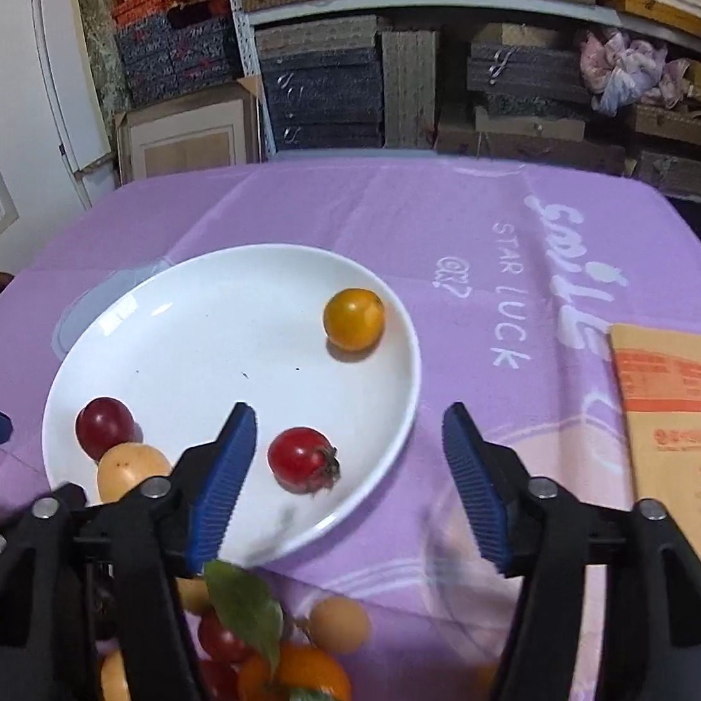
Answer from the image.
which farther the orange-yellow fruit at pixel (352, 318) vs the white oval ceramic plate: white oval ceramic plate
